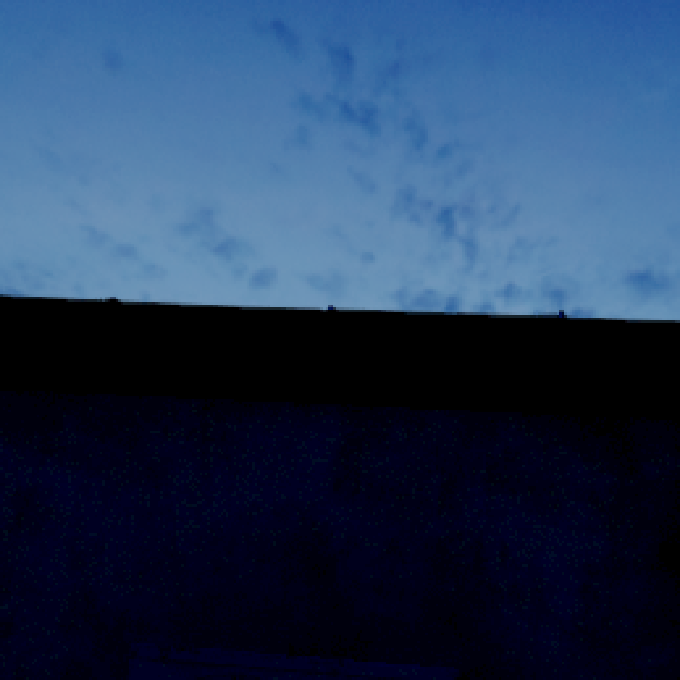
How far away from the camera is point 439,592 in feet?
7.36

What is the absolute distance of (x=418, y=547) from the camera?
2.31 metres

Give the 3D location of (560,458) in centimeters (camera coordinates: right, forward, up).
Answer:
(63, 234, -34)

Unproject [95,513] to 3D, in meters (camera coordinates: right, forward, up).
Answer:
(-0.72, 2.55, -0.53)

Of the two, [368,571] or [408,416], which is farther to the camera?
[408,416]

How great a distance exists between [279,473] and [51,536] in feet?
2.34

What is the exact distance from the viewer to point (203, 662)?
6.15 feet

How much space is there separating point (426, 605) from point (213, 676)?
65 cm

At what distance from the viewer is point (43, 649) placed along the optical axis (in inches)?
94.5

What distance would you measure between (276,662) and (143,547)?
0.77 meters

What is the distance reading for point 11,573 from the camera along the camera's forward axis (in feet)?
8.27

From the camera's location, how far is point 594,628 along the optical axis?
2.11 metres

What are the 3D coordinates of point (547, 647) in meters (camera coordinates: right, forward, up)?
(0.56, 2.12, -0.83)

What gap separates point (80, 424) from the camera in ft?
8.81

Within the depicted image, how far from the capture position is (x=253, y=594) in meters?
2.35

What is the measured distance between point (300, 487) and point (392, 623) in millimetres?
489

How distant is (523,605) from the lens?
7.15ft

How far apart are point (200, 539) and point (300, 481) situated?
337mm

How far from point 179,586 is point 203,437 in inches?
17.9
